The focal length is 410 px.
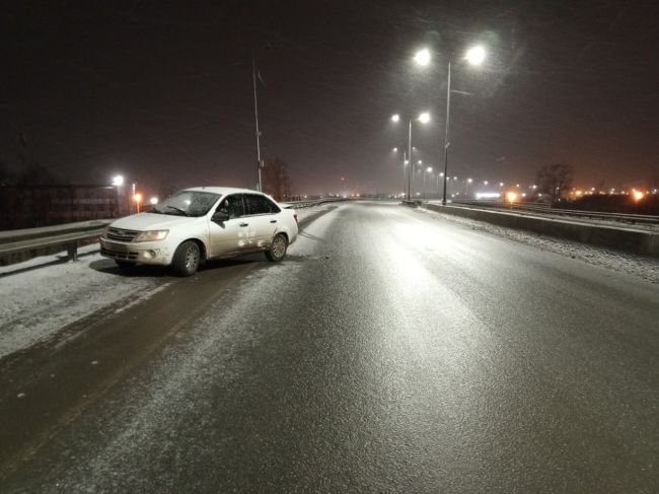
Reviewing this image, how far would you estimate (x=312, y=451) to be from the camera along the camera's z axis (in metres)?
2.56

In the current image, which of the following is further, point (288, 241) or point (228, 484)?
point (288, 241)

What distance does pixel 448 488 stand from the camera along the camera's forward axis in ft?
7.45

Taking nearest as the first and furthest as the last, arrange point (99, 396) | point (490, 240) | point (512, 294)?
1. point (99, 396)
2. point (512, 294)
3. point (490, 240)

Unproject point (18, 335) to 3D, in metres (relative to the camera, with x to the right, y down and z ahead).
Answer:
(-3.56, 1.01, 4.65)

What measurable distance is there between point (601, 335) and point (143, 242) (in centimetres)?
731

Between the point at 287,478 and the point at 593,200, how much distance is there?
67.7m

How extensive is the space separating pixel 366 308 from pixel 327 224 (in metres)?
16.3

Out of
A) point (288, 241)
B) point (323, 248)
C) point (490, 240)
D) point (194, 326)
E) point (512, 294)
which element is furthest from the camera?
point (490, 240)

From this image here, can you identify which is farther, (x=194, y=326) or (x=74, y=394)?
(x=194, y=326)

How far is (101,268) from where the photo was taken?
8.73 meters

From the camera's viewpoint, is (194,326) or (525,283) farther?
(525,283)

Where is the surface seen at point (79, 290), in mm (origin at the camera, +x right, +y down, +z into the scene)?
(-4188, 731, 6812)

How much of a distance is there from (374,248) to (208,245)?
5642 mm

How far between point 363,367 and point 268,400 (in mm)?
1040

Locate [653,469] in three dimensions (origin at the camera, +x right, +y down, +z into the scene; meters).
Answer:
(1.92, 1.32, 2.41)

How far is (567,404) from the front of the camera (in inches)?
126

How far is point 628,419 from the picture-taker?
2980mm

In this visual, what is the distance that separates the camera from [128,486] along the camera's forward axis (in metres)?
2.25

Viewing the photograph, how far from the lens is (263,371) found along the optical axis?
12.3 feet

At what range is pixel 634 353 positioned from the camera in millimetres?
4250

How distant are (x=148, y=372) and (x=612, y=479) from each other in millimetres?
3543

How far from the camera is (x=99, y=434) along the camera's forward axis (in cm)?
272
